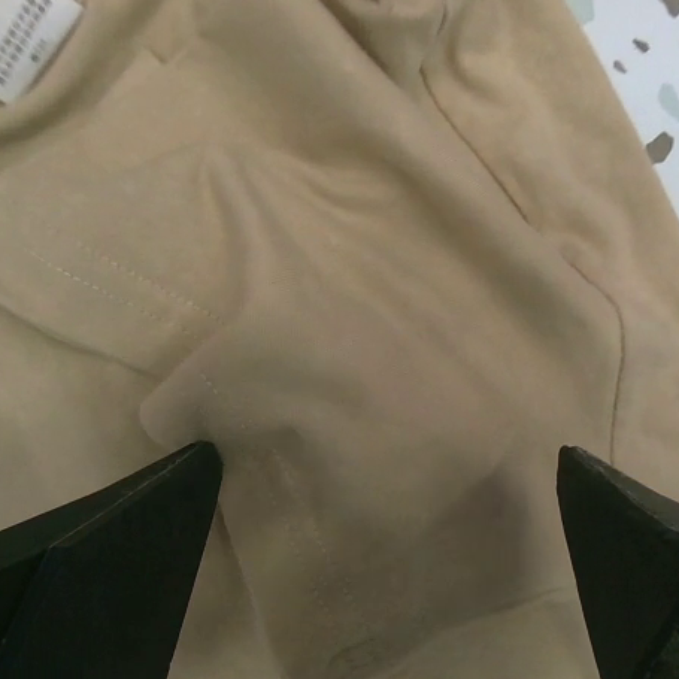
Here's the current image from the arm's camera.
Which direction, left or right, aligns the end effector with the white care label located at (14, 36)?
left
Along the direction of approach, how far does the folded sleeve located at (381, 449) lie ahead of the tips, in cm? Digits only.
1.1
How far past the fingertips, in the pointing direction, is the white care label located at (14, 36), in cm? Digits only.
8.0
